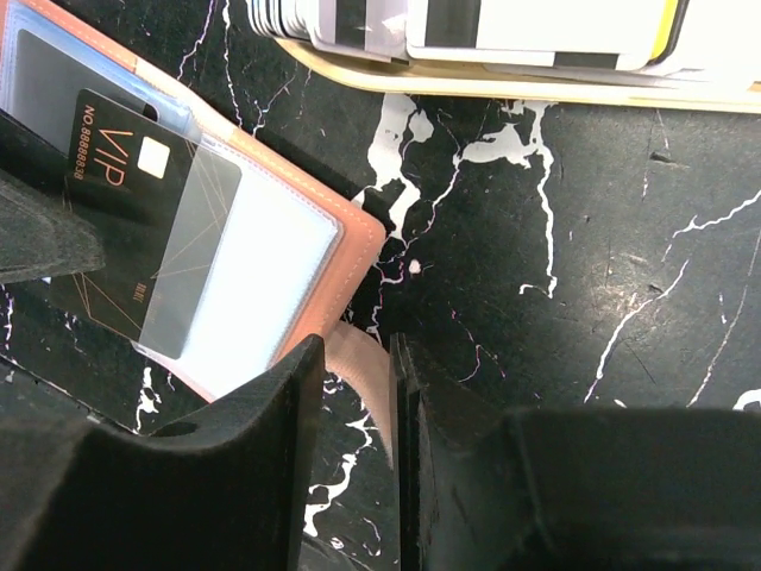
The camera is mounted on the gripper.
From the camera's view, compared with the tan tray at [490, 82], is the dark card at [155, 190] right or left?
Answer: left
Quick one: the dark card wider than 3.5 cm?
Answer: yes
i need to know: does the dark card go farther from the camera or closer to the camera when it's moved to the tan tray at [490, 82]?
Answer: closer
